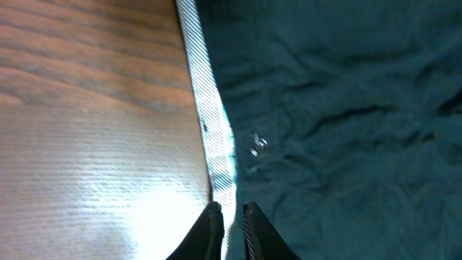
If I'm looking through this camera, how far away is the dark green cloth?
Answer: approximately 217 millimeters
